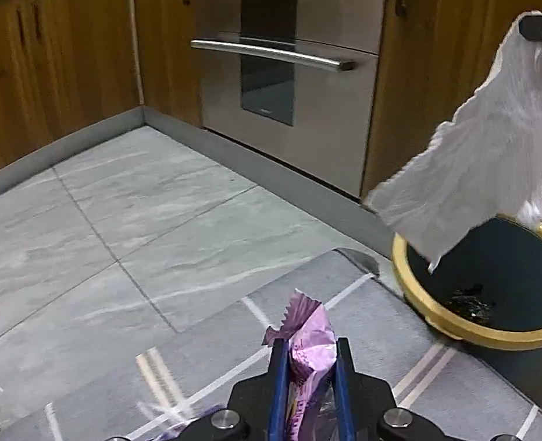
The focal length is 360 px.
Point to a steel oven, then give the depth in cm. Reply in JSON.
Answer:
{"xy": [289, 57], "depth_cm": 65.5}

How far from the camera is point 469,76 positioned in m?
0.454

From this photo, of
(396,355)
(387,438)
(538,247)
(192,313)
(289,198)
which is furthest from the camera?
(289,198)

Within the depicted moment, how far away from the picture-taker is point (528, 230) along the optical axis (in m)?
0.416

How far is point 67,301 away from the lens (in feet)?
2.230

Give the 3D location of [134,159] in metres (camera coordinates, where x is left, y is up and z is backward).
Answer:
(0.485, 0.222, -1.198)

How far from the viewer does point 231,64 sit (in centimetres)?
86.6

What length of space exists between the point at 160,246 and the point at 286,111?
42.4 cm

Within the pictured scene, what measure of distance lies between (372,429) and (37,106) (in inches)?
55.71

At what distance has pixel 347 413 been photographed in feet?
0.254

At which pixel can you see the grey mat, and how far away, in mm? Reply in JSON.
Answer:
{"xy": [208, 372], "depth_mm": 311}

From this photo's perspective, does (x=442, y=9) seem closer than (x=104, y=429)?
No

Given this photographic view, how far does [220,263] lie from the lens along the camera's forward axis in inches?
30.10

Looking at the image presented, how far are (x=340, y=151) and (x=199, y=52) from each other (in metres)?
0.545

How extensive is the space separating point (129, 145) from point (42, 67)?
0.483 metres

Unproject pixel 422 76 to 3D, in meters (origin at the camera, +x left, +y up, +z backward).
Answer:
(-0.239, 0.244, -0.516)

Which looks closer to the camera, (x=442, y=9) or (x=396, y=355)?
(x=396, y=355)

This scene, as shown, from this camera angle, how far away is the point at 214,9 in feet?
2.679

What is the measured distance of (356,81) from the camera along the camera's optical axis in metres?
0.619

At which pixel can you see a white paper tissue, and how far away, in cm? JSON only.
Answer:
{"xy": [481, 168], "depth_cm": 21.7}
